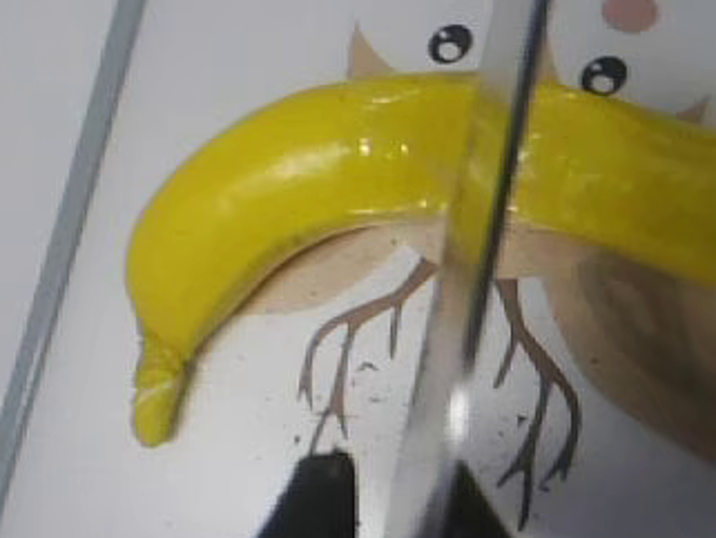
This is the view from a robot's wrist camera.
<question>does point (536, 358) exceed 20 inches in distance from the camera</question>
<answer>no</answer>
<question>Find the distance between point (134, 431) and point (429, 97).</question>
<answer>4.5 inches</answer>
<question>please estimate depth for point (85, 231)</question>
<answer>11.5 inches</answer>
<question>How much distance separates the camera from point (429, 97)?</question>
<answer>9.5 inches</answer>
